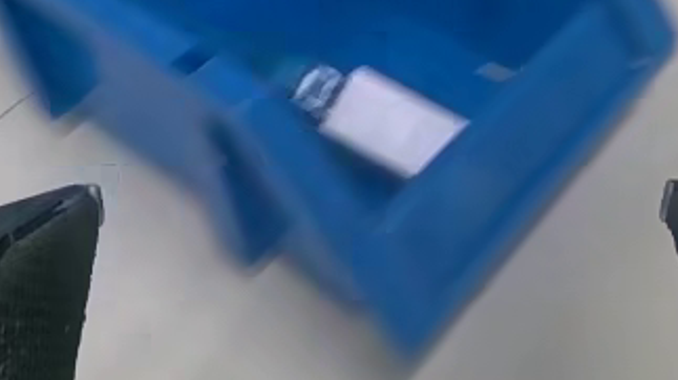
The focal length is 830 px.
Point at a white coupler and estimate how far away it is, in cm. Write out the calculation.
Pixel: (395, 120)
Opposite edges: (355, 151), (393, 81)
Span in the image = √((393 − 355)² + (151 − 81)²) = 80 px
True span ≈ 2.3 cm
Depth = focal length × true span / span in the image = 830 × 2.3 / 80 = 23.9 cm
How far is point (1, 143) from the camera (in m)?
0.28
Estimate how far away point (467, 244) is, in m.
0.18
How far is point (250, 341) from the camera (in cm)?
21.4
